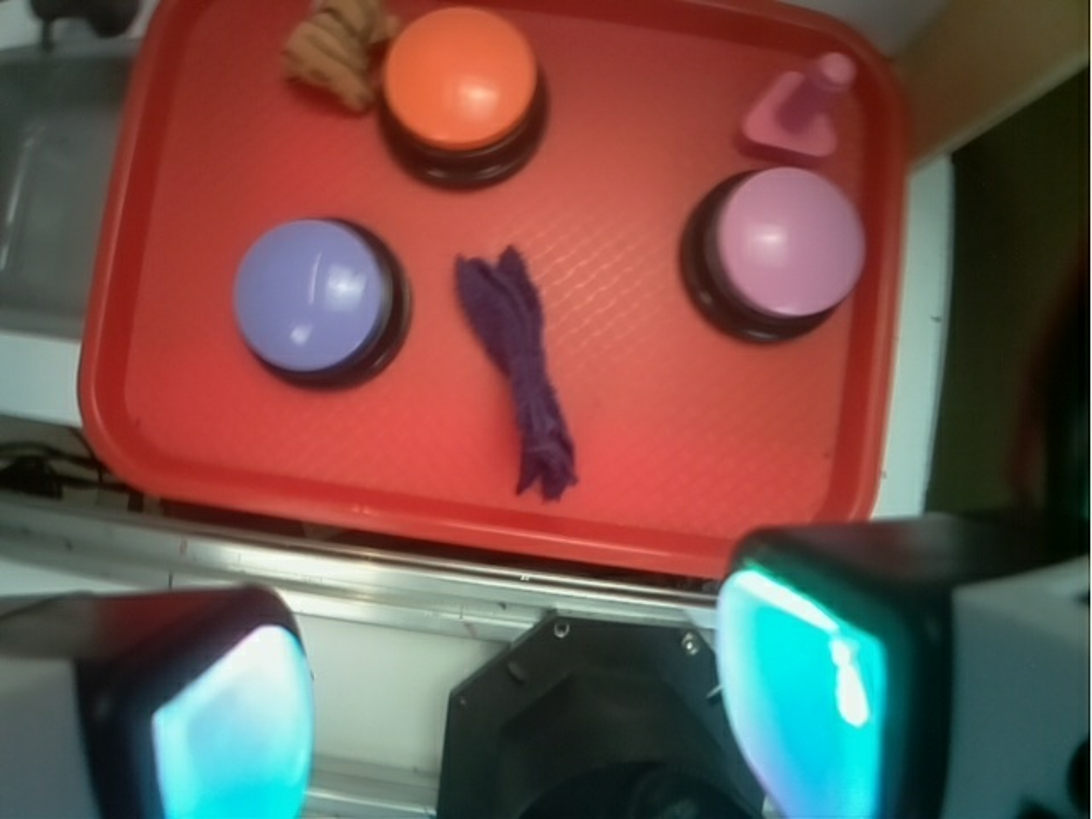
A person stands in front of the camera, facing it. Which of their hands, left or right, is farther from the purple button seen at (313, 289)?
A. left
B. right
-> A. left
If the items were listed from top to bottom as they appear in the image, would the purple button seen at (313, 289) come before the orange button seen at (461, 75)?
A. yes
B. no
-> B. no
